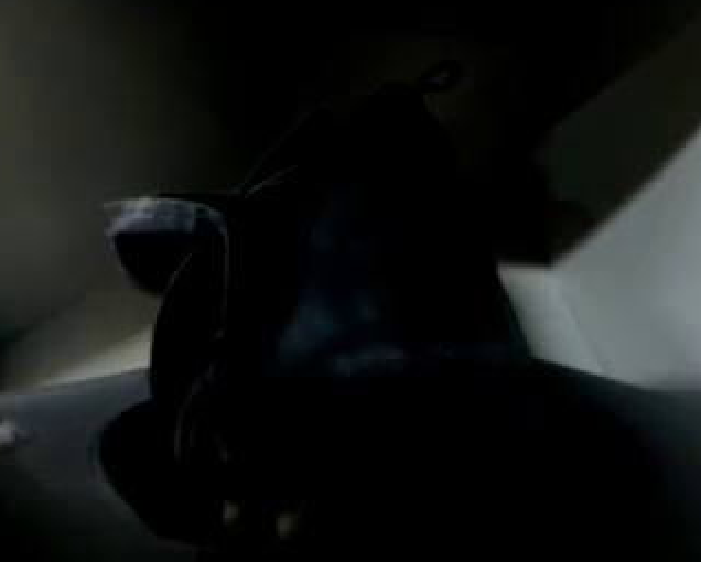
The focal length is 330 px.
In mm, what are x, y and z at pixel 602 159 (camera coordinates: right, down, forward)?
(141, -59, 147)

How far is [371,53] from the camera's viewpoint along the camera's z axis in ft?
1.04

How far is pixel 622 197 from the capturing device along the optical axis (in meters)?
0.13

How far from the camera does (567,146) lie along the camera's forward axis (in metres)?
0.19

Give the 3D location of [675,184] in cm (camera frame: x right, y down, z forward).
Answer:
(12.8, -2.9, 9.4)

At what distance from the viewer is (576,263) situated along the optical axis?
185 millimetres

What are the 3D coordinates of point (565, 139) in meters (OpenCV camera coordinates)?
(0.155, -0.093, 0.195)

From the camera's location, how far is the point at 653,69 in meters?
0.09

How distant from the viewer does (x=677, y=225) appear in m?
0.10

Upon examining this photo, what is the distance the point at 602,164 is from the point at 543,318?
0.333 ft

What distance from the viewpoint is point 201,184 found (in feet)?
0.74

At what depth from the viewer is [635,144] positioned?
11.5 cm

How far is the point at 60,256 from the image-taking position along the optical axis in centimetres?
14.5
